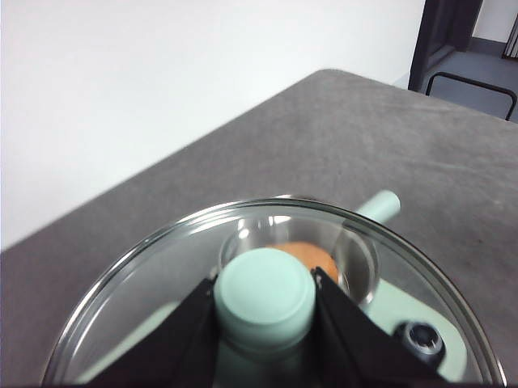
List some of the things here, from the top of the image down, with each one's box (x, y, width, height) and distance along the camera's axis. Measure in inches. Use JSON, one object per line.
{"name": "metal pot", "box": [219, 214, 161, 93], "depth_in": 6.5}
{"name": "orange bread", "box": [271, 242, 67, 42], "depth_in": 6.7}
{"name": "light green tray", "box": [74, 280, 393, 104], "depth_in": 5.9}

